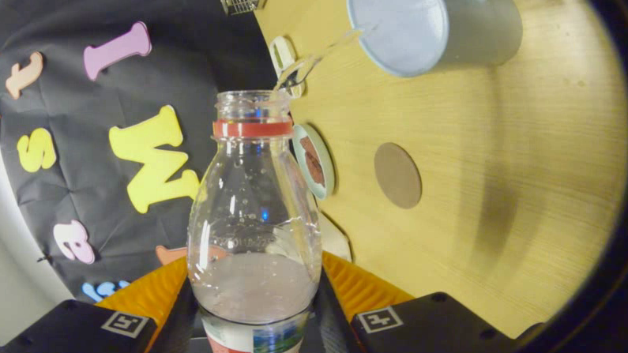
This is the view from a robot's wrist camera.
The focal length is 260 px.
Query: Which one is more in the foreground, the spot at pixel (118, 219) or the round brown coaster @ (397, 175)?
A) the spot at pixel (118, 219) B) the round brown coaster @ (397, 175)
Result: B
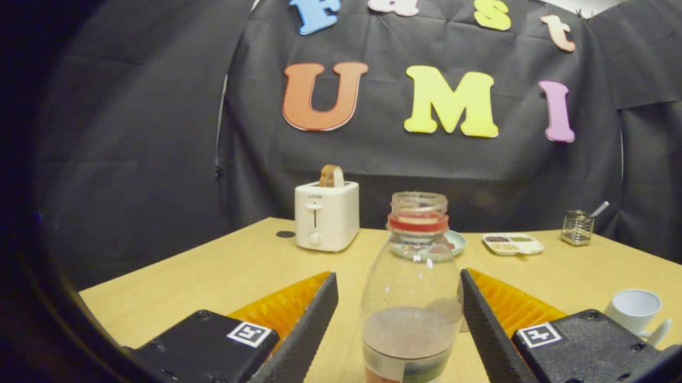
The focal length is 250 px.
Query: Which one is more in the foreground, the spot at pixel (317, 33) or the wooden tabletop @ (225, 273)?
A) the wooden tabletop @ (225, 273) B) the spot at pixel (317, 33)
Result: A
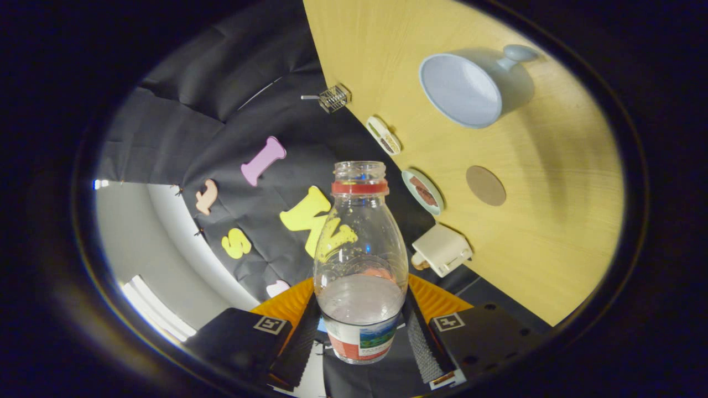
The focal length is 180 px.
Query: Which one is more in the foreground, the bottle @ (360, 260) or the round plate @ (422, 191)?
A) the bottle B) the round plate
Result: A
